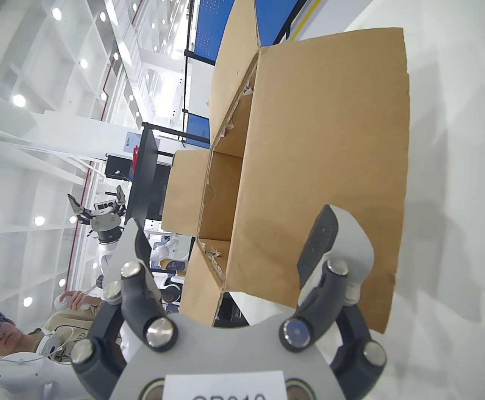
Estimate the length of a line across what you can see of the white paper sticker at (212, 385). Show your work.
Physical size: about 3.2 cm
Edges: (164, 385), (285, 385)
Apparent size = 285 - 164 = 121 px
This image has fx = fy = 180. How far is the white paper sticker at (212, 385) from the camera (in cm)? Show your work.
Depth = focal length * physical size / apparent size = 180 * 3.2 / 121 = 4.8 cm
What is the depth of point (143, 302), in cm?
6.6
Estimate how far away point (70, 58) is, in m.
3.657
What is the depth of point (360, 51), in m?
0.137
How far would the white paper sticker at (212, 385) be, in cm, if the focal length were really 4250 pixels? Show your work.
Depth = focal length * physical size / apparent size = 4250 * 3.2 / 121 = 112.4 cm
